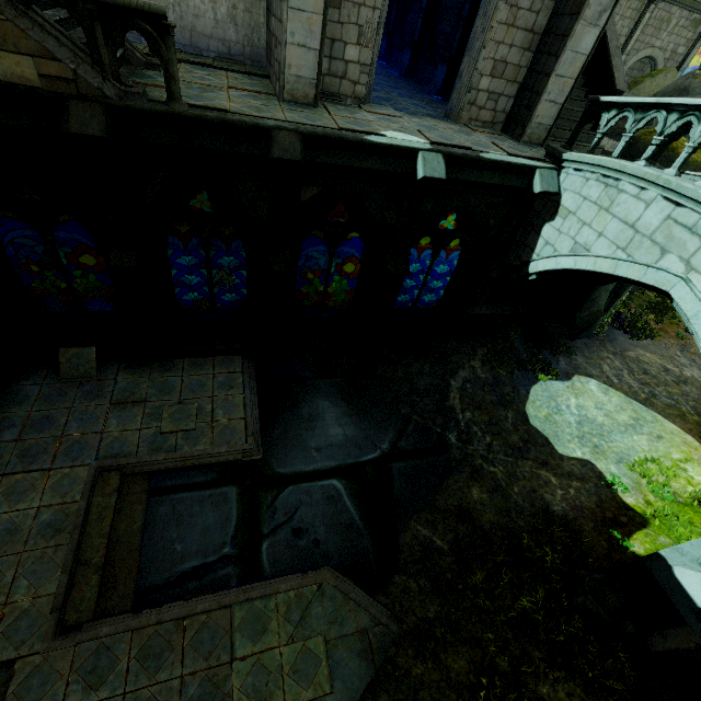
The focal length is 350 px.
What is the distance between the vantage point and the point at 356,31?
809cm

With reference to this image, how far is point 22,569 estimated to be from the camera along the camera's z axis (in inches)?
245

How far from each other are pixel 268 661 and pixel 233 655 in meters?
0.60

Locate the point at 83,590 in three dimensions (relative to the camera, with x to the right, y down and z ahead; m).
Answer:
(-4.74, 4.27, 6.22)

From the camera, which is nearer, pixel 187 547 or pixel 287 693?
pixel 287 693

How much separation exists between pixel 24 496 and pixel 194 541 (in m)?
3.45

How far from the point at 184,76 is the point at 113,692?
11641mm

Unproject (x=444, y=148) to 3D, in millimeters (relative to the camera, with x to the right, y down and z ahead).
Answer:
(2081, -4491, 7789)

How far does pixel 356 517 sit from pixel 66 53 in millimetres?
9999

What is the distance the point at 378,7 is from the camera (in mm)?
7871

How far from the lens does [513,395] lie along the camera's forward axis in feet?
37.8

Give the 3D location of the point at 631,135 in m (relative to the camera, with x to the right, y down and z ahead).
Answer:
(5.93, -4.54, 7.39)

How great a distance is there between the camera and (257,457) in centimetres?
863

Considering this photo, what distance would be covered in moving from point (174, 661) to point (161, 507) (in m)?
2.76

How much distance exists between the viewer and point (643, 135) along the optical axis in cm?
1080

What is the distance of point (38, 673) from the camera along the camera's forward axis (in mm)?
5414

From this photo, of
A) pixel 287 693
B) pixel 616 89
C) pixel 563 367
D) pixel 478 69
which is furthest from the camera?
pixel 563 367

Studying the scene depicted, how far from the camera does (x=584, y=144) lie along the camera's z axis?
10367mm

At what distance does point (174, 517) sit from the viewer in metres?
7.50

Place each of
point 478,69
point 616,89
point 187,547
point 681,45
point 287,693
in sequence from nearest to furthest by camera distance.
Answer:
point 287,693, point 187,547, point 478,69, point 616,89, point 681,45

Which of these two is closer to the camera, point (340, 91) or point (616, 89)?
point (340, 91)

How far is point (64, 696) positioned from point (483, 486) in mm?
8950

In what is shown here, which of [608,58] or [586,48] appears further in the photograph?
[608,58]
